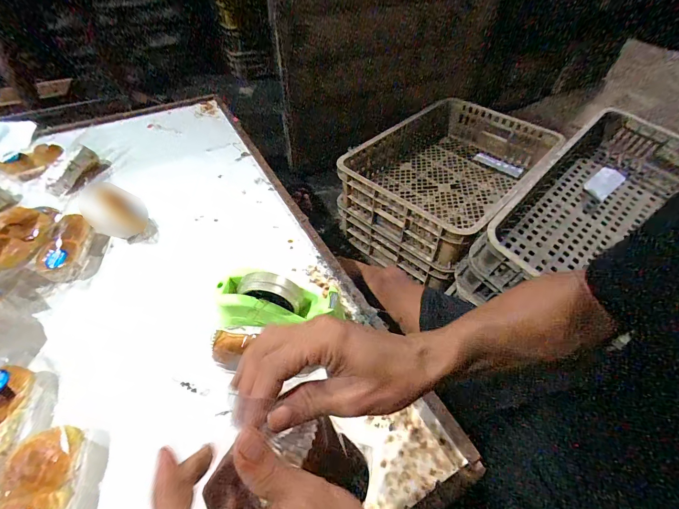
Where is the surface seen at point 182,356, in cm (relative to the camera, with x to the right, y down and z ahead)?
(-24.0, 15.7, 49.0)

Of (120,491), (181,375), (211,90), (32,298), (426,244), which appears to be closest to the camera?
(120,491)

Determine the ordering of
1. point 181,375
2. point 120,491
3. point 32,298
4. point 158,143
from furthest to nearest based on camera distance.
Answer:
point 158,143 → point 32,298 → point 181,375 → point 120,491

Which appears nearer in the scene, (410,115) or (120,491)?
(120,491)

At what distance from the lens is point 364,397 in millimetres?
203

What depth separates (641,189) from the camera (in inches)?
29.44

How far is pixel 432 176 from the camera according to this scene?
3.356ft

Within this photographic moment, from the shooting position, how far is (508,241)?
2.172ft

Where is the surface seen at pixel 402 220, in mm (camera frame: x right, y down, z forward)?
(155, -84, 787)

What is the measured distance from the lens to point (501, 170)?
40.71 inches

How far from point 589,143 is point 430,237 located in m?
0.47

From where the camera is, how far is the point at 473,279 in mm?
687

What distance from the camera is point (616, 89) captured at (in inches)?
48.04

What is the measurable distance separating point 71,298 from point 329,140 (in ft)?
2.79

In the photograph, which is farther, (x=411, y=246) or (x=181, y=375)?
(x=411, y=246)

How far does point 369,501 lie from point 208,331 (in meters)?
0.33

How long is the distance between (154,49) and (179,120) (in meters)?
0.27

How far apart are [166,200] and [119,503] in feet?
1.91

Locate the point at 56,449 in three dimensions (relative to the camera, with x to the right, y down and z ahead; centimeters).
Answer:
(-33.0, 22.7, 37.2)

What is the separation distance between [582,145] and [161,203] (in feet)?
3.36

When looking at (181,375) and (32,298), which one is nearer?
(181,375)

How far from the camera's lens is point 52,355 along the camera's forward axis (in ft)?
1.62

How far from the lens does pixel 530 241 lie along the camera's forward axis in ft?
2.18
